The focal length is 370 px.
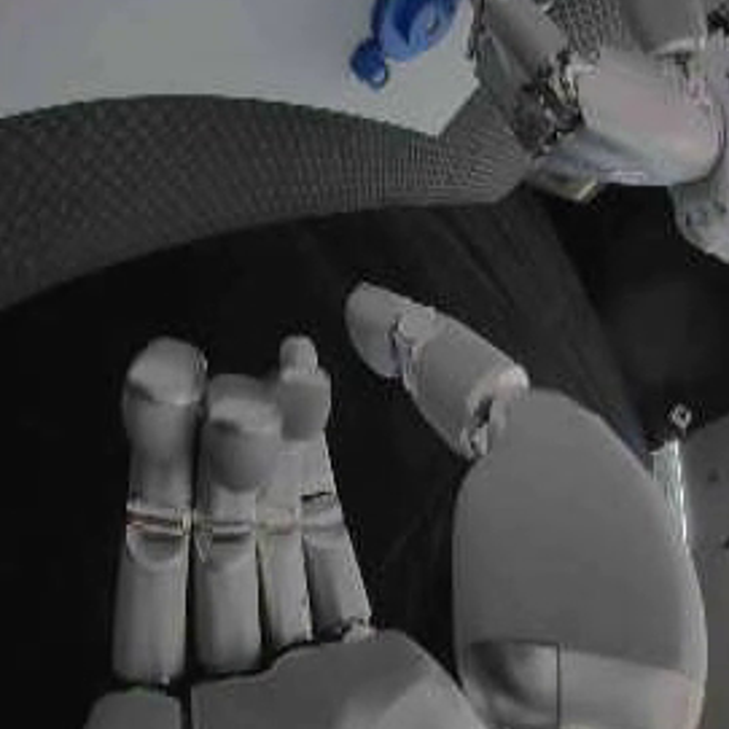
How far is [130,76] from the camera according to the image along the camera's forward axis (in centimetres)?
12.6

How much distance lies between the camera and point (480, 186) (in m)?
0.601

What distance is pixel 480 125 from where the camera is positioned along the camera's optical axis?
398 mm

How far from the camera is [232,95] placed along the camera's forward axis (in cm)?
17.7

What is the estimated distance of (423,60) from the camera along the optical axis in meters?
0.242

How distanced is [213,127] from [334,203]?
0.585 feet

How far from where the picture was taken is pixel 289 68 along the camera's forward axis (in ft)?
0.604

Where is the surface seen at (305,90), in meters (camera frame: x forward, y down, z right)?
(0.207, -0.139, -0.037)

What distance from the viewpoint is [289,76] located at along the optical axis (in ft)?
0.623

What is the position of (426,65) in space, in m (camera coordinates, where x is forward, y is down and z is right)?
(0.250, -0.188, 0.046)

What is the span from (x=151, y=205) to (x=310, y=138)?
11.8cm

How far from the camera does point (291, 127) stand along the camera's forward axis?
23.2cm

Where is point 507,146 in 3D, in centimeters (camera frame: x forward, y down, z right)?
(50.7, -27.6, 21.6)

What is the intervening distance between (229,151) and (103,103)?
0.301 feet

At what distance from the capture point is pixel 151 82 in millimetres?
136

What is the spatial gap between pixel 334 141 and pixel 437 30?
0.110 m
